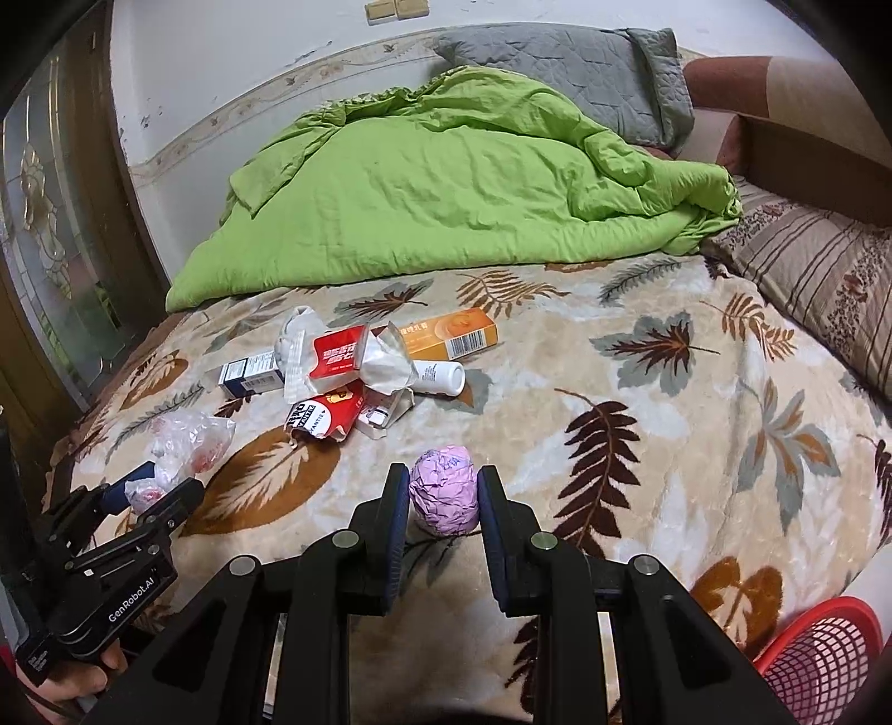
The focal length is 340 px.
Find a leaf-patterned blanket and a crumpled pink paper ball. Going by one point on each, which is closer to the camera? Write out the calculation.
Leaf-patterned blanket: at (696, 390), depth ≈ 24.9 cm
Crumpled pink paper ball: at (444, 489), depth ≈ 11.3 cm
Compare the depths: 11.3 < 24.9
Closer to the camera: crumpled pink paper ball
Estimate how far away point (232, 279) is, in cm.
59.2
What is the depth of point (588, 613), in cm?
5.5
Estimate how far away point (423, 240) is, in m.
0.548
